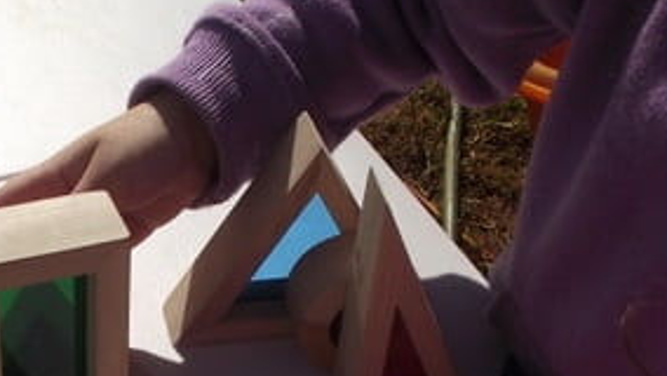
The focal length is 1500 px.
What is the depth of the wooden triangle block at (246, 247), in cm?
79.7
